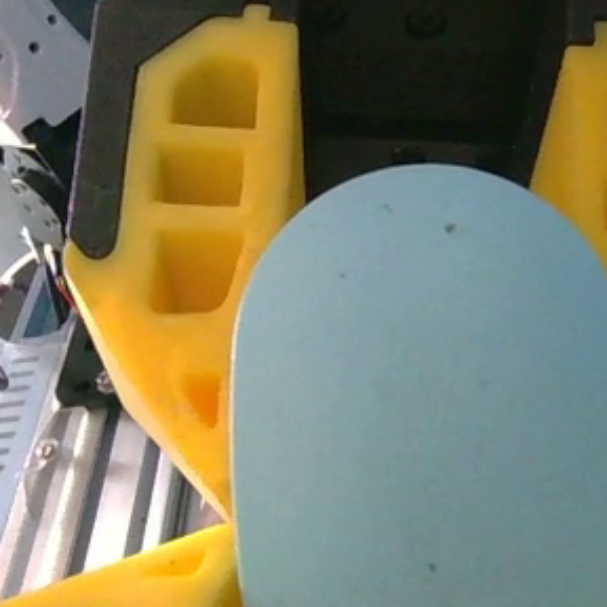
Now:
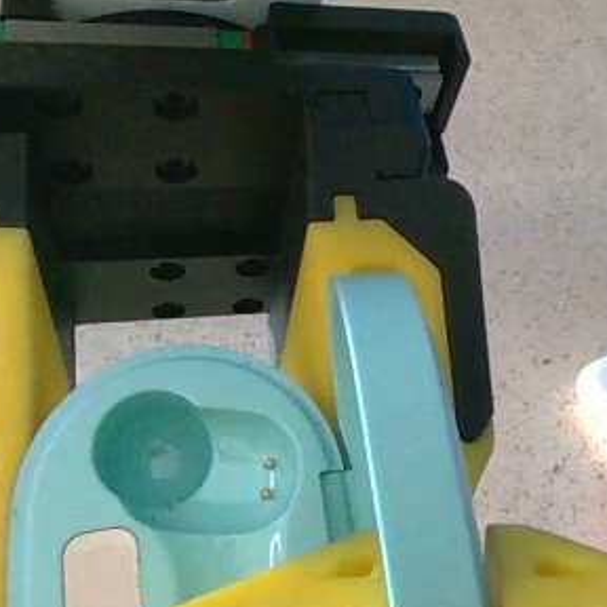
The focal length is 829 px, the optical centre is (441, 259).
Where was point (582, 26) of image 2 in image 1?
out of view
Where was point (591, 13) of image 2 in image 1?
out of view
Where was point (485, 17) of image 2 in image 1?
out of view
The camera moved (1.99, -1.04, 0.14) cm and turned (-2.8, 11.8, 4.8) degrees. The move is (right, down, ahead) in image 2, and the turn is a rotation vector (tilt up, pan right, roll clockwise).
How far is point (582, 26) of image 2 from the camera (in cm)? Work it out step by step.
Match in image 1: out of view, so can't triangulate
Depth by eye ≈ 66.1 cm
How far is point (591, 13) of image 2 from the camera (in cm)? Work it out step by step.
Match in image 1: out of view, so can't triangulate
Depth by eye ≈ 67.1 cm
